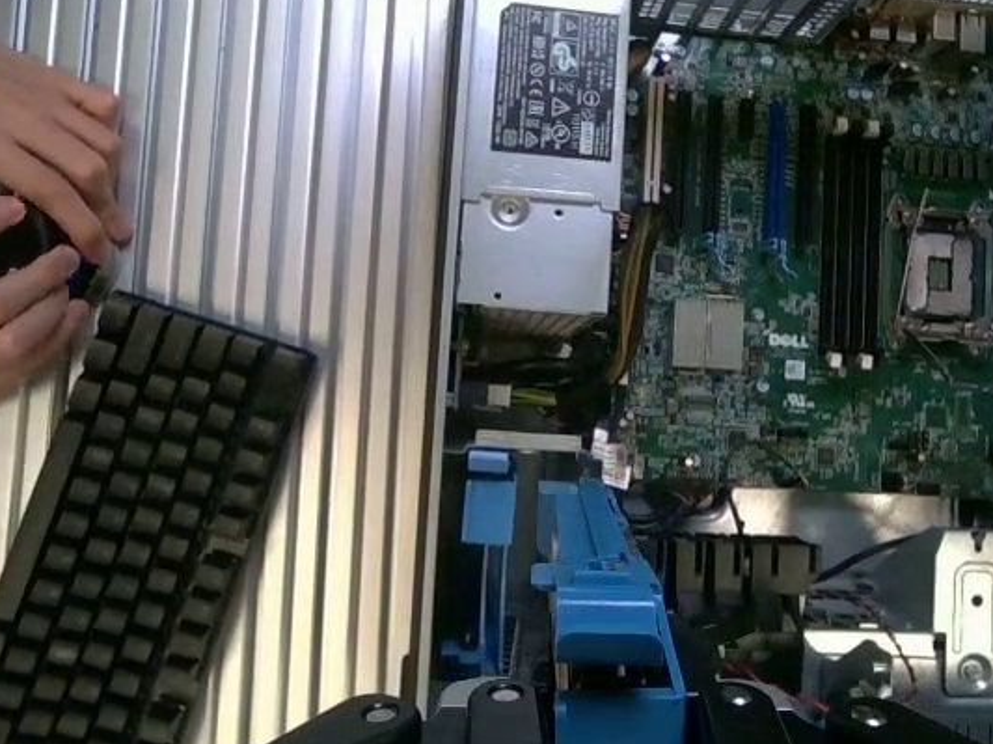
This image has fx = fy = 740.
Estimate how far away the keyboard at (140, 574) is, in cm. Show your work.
Actual size: about 12.1 cm
Endpoints: (18, 530), (225, 605)
Size in pixels = sqrt((225 - 18)^2 + (605 - 530)^2) = 220 px
Depth = focal length * actual size / size in pixels = 740 * 12.1 / 220 = 40.7 cm
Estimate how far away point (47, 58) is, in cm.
45.2
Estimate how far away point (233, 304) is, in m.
0.451
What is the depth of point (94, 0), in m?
0.461
